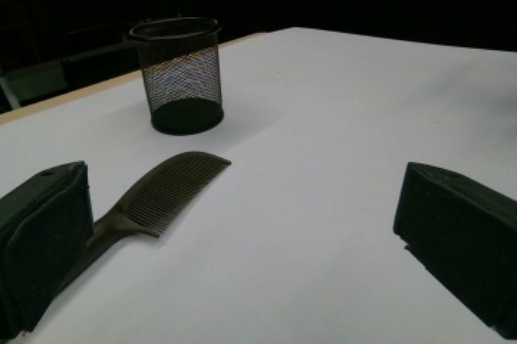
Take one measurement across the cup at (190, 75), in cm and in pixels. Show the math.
True size ~ 7.6 cm
Opposite edges: (143, 77), (219, 74)
Size in the image = sqrt((219 - 143)**2 + (77 - 74)**2) = 76 px
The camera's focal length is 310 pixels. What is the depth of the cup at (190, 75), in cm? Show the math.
Distance from the camera = focal length * true size / size in the image = 310 * 7.6 / 76 = 31.0 cm
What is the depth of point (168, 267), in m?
0.194
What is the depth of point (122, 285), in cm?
18.6
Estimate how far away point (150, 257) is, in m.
0.201
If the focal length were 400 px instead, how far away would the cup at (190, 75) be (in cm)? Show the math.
Distance from the camera = focal length * true size / size in the image = 400 * 7.6 / 76 = 40.0 cm
